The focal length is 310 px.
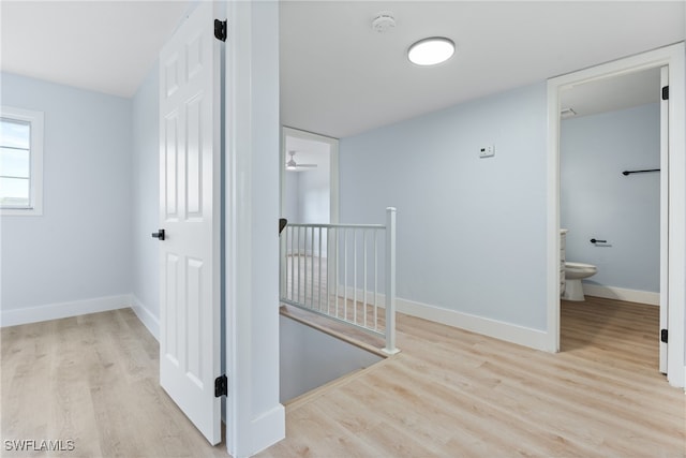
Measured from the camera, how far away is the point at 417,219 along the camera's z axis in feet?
11.0

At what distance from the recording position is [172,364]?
5.63 ft

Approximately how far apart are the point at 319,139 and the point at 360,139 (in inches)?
20.8

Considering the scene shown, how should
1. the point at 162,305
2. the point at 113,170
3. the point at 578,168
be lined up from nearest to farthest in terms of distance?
the point at 162,305 → the point at 113,170 → the point at 578,168

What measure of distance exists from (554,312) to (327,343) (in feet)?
6.10

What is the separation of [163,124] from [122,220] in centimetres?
216

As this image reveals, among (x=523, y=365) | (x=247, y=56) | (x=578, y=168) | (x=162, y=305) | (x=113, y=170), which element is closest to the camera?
(x=247, y=56)

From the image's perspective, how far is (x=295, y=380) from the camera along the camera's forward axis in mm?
3152

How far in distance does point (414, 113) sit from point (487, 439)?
280 cm

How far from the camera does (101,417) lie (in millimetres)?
1555

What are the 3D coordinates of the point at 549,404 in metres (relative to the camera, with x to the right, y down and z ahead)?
(1.14, 0.97, 1.71)

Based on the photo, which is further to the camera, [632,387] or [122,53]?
[122,53]

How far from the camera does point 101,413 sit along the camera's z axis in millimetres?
1587

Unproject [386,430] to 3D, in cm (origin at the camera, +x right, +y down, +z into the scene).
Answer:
(21, 98, 150)

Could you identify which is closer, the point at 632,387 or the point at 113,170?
the point at 632,387

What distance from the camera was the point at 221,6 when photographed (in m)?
1.46

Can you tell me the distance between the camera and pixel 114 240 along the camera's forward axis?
3.38m

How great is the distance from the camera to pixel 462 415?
1.62m

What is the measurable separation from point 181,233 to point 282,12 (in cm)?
129

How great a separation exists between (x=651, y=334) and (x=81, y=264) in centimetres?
548

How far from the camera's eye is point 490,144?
9.02 ft

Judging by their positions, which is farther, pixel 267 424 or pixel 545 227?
pixel 545 227

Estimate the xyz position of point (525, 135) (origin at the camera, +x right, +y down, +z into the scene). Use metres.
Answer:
(1.50, -0.76, 2.53)
